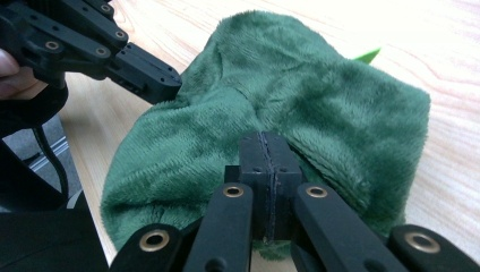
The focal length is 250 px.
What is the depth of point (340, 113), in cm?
12.6
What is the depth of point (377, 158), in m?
0.112
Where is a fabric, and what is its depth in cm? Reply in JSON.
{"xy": [271, 82], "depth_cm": 13.9}
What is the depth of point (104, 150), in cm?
22.3
